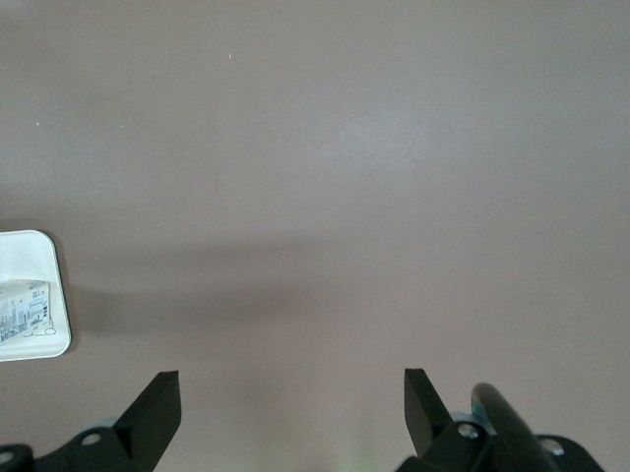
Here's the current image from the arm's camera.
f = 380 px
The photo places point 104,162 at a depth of 61.0 cm.
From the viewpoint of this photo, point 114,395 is 66.7 cm away.
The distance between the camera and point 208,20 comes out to 57.8 cm.
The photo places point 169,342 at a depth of 65.2 cm.
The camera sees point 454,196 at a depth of 61.1 cm.
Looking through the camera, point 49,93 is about 59.6 cm away.
